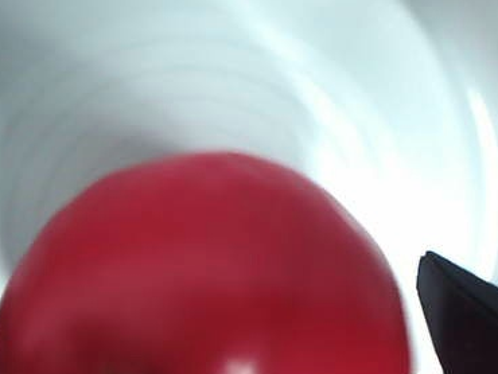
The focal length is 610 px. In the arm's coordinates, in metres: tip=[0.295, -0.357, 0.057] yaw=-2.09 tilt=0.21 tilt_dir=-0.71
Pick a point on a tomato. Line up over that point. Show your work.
Tomato: at (198, 307)
Going straight down, the gripper lands at: (199, 272)
Error right in the image ≈ -0.001 m
Error up in the image ≈ 0.008 m (measured in the arm's xy plane; from this camera angle, the point appears below the landing spot)
Image right, in the arm's axes = (cos(yaw), sin(yaw)) = (cos(-2.09), sin(-2.09)) = (-0.496, -0.868)
Image up, in the arm's axes = (-sin(yaw), cos(yaw)) = (0.868, -0.496)
Move = error right × image right + error up × image up = -0.001 × (-0.496, -0.868) + 0.008 × (0.868, -0.496) = (0.007, -0.003) m
New position = tip + move = (0.295, -0.357) + (0.007, -0.003) = (0.302, -0.360) m
Distance to move = √(0.007² + (-0.003)²) = 0.008 m
Lined up before the move (within 0.02 m)? 0.008 < 0.02, so yes
